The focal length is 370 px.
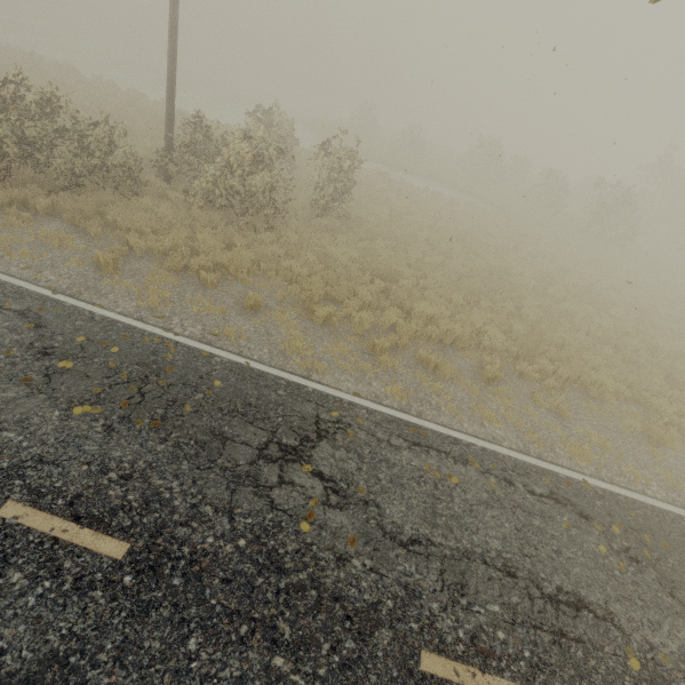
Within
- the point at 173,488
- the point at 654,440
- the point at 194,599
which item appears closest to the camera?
the point at 194,599

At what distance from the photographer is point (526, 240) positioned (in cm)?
1853

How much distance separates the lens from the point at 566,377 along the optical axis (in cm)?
936

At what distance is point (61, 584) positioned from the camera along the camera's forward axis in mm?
3766

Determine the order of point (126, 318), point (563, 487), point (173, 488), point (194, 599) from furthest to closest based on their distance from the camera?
point (126, 318) → point (563, 487) → point (173, 488) → point (194, 599)

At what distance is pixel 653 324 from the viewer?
47.2ft

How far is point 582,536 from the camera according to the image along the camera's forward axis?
18.8 feet

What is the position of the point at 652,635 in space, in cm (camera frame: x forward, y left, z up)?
(474, -412, -388)

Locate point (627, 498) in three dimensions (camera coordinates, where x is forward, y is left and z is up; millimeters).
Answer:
(6678, -5293, -2890)

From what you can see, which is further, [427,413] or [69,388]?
[427,413]

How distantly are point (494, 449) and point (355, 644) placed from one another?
4.19 meters

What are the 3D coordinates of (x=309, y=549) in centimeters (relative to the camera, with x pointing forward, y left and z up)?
(459, 41, -261)

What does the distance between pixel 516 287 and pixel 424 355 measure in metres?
7.68

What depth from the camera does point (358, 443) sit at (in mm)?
6145

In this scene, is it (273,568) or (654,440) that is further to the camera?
(654,440)

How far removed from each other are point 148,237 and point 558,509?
11.3 metres

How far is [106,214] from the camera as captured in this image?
10338mm

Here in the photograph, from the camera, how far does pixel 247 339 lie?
25.9ft

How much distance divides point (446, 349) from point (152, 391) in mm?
6783

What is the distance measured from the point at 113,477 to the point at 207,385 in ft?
6.54

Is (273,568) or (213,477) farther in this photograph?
(213,477)

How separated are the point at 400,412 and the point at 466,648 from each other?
365 centimetres

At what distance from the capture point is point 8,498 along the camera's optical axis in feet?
14.0
